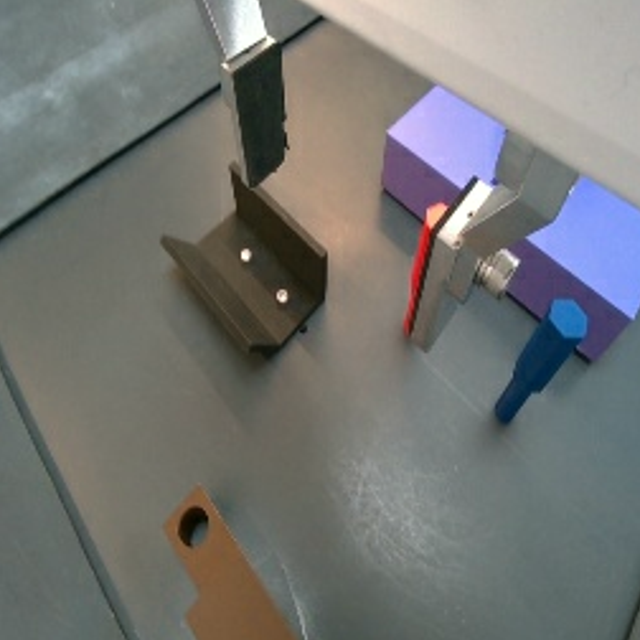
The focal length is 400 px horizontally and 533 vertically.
Operator: For this image, determine the depth of the board at pixel column 234, row 595. [centimeters] Digits only.
Robot: 17.1
Operator: Is the spot at column 453, row 189 more distant from the camera than 23 cm?
Robot: Yes
Operator: Say the depth of the spot at column 567, row 250. [centimeters] Digits only.
Robot: 31.5
Operator: Say whether the spot at column 415, row 222 sits closer to the lens than the spot at column 245, row 544 does.
Robot: No
Operator: Work out how far the spot at column 123, row 232 is from the camera's viewpoint. [centimeters] Digits only.
Robot: 39.3
Operator: Can you tell how far the spot at column 171, row 92 is from the camera in centimeters? Digits only.
Robot: 45.9
Operator: How far is it from the board at pixel column 234, row 595 over to the spot at column 171, row 92 in centimeters? Digits only.
Robot: 43.1
Operator: What depth does the camera see the spot at column 425, row 585 at in centimeters? Digits only.
Robot: 26.3
